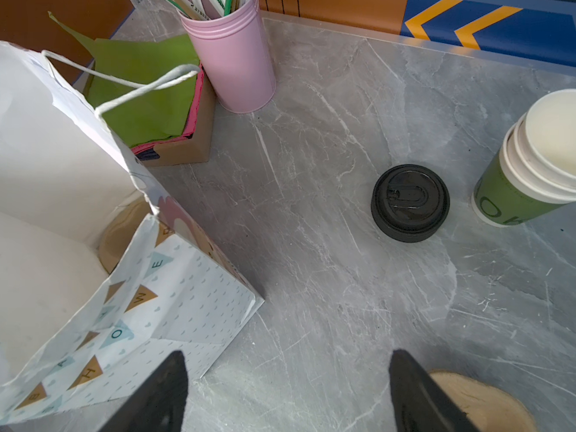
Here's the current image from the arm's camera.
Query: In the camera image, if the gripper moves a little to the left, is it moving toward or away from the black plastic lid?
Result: away from
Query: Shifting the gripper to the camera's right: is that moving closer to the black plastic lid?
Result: yes
